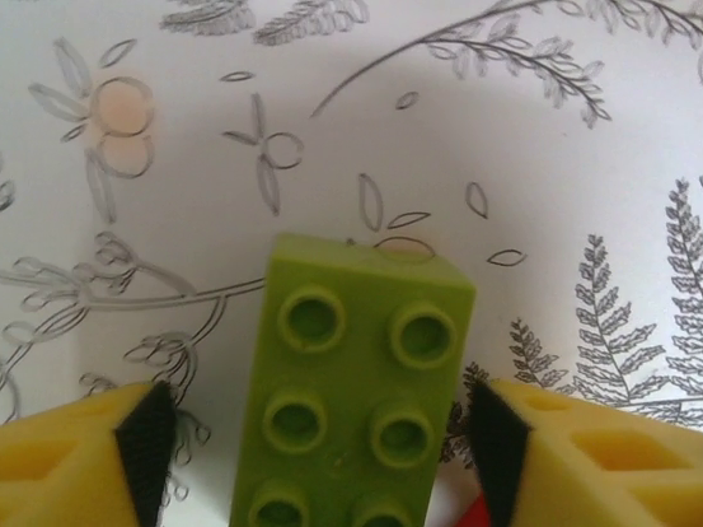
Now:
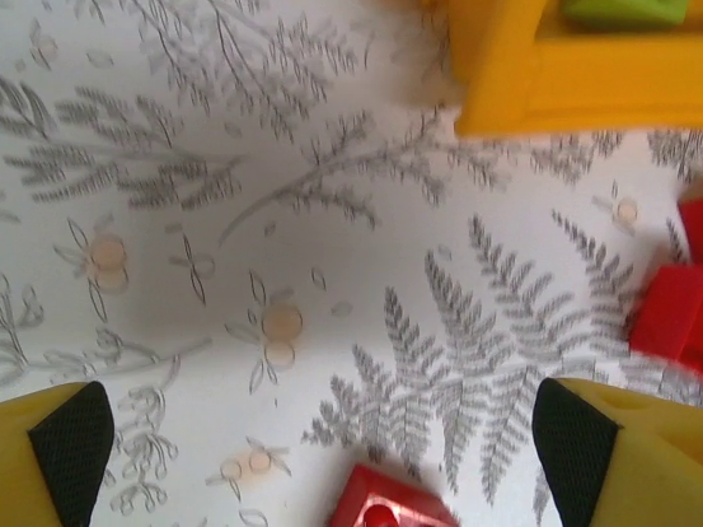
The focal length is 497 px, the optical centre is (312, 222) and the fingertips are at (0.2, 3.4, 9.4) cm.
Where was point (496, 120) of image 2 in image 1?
out of view
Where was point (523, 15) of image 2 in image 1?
out of view
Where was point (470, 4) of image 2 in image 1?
out of view
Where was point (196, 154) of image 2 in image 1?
out of view
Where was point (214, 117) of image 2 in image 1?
out of view
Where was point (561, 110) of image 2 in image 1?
out of view
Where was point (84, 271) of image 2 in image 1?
[81, 134]
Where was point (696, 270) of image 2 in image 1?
out of view
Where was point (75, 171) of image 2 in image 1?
out of view
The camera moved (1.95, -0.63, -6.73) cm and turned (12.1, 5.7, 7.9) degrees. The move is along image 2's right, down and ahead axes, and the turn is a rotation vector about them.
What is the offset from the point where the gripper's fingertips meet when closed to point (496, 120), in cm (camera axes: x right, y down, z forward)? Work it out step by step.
Match in image 1: out of view, so can't triangulate
Estimated depth ≈ 13.4 cm
Right of the camera = (x − centre x) × depth / focal length = (496 − 312) × 13.4 / 497 = 5.0 cm
Down from the camera = (y − centre y) × depth / focal length = (120 − 222) × 13.4 / 497 = -2.8 cm
From the fingertips = (right, down, depth) − fingertips = (5.0, -2.8, 13.4) − (0.2, 3.4, 9.4) = (4.8, -6.2, 4.0) cm
If I closed now, would that point be between the fingertips? no
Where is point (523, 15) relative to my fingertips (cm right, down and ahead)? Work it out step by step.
Match in image 1: out of view, so can't triangulate
Estimated depth ≈ 11.2 cm
Right of the camera = (x − centre x) × depth / focal length = (523 − 312) × 11.2 / 497 = 4.8 cm
Down from the camera = (y − centre y) × depth / focal length = (15 − 222) × 11.2 / 497 = -4.7 cm
From the fingertips = (right, down, depth) − fingertips = (4.8, -4.7, 11.2) − (0.2, 3.4, 9.4) = (4.6, -8.1, 1.8) cm
If I closed now, would that point be between the fingertips? no
